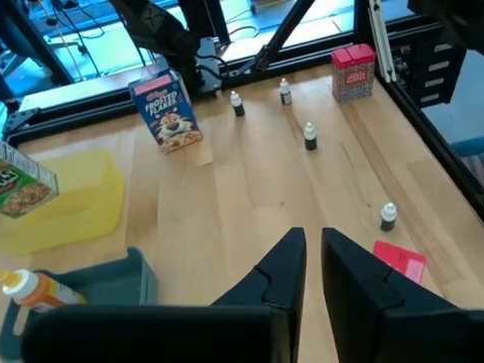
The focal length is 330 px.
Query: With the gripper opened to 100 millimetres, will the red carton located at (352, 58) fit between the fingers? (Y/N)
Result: Y.
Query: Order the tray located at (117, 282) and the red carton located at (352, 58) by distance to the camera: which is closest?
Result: The tray.
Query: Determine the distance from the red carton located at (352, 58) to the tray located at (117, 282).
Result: 482 millimetres.
